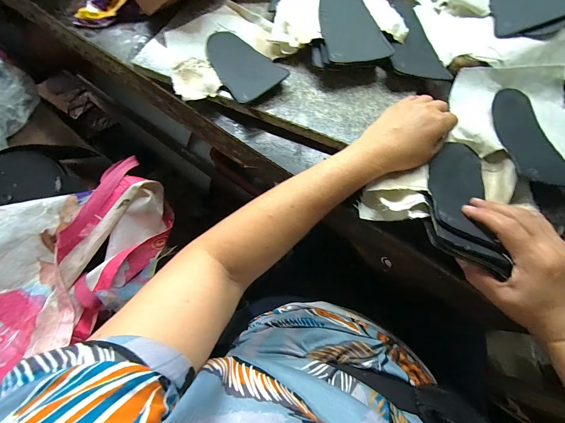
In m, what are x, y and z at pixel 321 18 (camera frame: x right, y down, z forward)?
(0.056, -0.279, 0.383)

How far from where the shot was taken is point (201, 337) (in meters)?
0.21

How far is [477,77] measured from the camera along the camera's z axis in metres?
0.39

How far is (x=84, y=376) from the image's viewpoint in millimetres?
150

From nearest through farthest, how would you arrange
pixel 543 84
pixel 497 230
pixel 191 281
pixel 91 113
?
pixel 191 281 → pixel 497 230 → pixel 543 84 → pixel 91 113

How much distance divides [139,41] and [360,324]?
56.9 cm

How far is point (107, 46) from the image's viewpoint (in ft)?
1.43

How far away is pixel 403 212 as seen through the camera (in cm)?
29.7

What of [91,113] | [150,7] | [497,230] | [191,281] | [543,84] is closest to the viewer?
[191,281]

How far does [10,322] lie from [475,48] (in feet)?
2.61

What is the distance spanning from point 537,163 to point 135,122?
124.7 centimetres

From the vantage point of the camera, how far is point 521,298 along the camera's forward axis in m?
0.24

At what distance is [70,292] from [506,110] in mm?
712

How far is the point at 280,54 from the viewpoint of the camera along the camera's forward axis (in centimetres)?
39.1

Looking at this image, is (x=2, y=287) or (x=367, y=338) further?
(x=2, y=287)

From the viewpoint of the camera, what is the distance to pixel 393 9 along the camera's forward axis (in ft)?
1.35

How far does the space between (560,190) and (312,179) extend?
31.6 cm

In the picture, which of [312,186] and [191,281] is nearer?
[191,281]

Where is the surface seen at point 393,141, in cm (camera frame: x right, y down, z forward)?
(12.4, -7.8, 29.6)

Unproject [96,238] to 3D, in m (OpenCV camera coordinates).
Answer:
(-0.317, 0.046, 0.451)

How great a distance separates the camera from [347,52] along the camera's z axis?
0.35 m

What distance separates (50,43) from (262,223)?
1102mm

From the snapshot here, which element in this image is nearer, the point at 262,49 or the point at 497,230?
the point at 497,230
